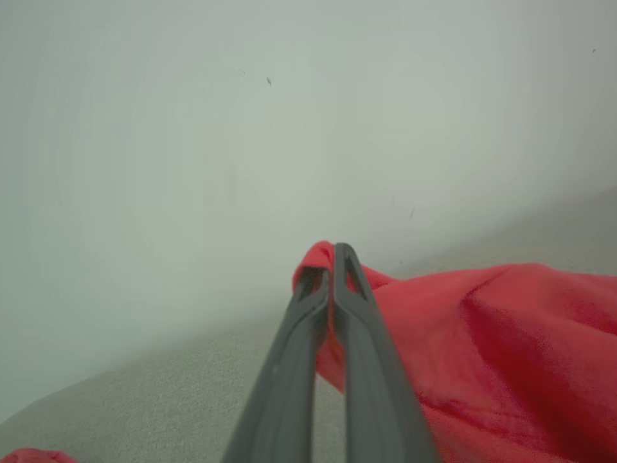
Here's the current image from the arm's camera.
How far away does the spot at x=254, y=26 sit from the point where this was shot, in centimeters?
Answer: 39.4 centimetres.
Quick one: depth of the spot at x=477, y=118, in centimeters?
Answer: 50.1 centimetres.
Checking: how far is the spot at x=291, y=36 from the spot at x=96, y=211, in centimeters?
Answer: 34.4 centimetres.
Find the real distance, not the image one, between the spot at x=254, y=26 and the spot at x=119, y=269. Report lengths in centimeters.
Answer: 37.6 centimetres.
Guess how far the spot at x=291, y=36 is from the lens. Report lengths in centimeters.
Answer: 40.6 centimetres.
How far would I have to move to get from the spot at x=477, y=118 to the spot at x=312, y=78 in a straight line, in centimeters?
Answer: 28.5 centimetres.
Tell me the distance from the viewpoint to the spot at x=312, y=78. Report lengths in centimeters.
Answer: 42.7 centimetres.
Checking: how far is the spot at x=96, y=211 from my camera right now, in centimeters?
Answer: 42.3 centimetres.
